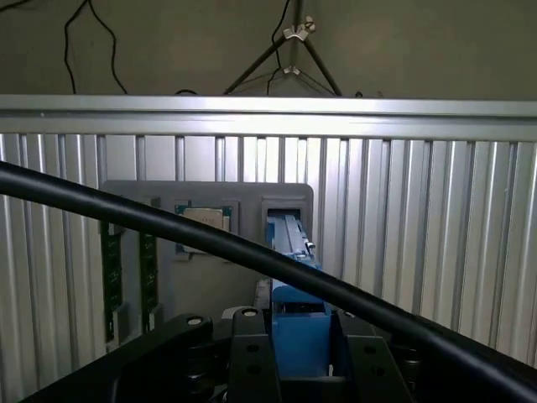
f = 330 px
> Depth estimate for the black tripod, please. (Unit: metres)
0.762 m
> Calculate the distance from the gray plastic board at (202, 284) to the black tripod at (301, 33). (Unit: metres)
0.661 m
